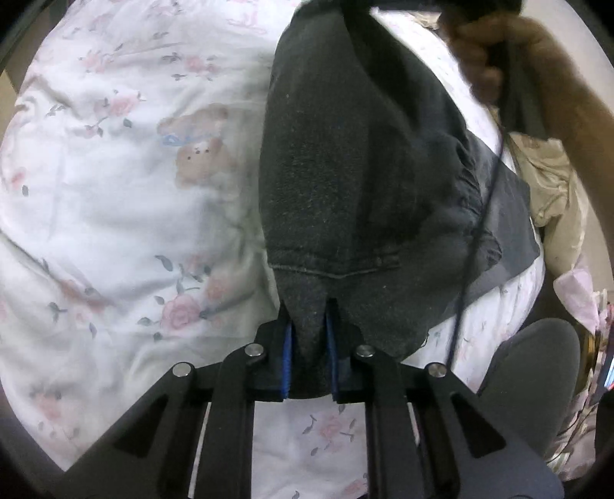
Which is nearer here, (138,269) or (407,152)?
(138,269)

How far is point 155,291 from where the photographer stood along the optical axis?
10.8cm

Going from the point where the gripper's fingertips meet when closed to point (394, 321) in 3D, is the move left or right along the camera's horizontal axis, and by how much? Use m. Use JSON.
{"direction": "right", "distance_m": 0.056}

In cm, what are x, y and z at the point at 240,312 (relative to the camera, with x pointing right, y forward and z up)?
(-3.9, 12.8, -3.8)

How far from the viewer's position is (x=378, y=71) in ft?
0.434

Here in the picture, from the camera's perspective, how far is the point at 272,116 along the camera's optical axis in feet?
0.376

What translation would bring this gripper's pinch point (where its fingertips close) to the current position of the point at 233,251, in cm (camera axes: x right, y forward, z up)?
(-4.3, 0.1, 3.2)

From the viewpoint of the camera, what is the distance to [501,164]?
325mm

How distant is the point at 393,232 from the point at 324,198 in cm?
6.2

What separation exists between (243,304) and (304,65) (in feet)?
0.474

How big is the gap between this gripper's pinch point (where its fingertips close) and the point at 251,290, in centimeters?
3.4

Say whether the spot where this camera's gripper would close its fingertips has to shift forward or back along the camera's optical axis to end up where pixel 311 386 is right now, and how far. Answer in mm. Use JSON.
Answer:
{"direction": "back", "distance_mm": 21}

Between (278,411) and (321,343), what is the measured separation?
0.067 meters

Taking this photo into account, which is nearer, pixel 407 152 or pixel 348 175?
pixel 348 175

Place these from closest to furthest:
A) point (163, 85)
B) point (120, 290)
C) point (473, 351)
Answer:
point (120, 290) → point (163, 85) → point (473, 351)

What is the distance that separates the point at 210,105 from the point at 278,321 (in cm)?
14.8

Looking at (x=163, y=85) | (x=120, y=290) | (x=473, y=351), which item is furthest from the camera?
(x=473, y=351)

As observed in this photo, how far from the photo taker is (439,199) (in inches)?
6.40

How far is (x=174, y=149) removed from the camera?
121mm

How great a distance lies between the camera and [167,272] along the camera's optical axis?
0.113 metres

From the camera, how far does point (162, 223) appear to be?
114 mm

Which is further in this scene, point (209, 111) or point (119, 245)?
point (209, 111)

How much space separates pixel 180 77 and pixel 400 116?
0.555 feet

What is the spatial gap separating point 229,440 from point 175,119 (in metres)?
0.170

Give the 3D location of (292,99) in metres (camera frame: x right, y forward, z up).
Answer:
(-0.008, 0.109, 0.078)

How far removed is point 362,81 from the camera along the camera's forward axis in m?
0.121

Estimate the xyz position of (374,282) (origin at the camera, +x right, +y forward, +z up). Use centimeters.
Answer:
(4.2, 14.5, -2.2)
